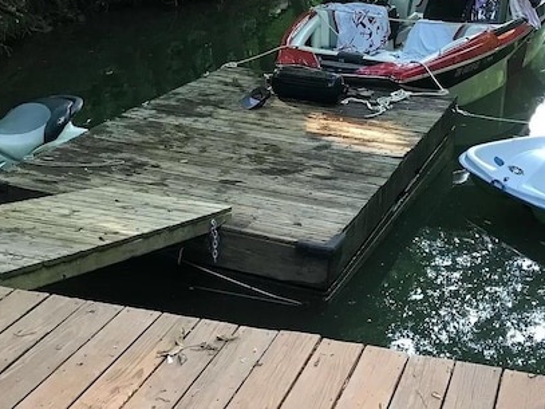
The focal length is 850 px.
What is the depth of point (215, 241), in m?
4.887
